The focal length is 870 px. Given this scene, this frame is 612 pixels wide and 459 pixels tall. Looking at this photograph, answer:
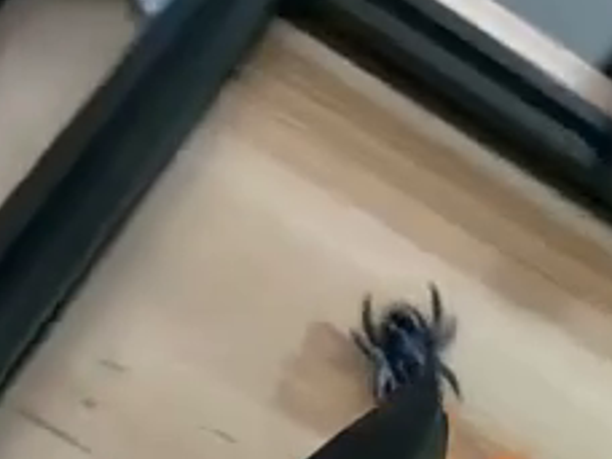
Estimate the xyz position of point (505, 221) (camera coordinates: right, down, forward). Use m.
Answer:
(0.055, -0.002, 0.234)

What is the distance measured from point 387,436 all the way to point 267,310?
0.13m

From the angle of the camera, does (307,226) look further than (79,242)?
Yes

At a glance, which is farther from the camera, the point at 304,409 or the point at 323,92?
the point at 323,92

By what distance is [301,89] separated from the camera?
23.4cm

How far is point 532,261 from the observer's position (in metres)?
0.23

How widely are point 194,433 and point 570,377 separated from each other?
9.7 cm

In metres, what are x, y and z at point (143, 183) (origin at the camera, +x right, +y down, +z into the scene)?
(-0.036, -0.010, 0.212)

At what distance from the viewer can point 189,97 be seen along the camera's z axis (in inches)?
8.52

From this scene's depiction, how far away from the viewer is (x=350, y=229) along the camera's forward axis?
226 mm

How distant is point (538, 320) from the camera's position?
227mm

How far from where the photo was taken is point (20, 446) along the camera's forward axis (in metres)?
0.20

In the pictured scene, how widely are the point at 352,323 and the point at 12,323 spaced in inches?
2.98

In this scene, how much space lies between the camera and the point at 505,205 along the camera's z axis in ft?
0.77

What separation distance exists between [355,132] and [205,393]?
0.08 meters

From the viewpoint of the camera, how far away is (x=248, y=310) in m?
0.21
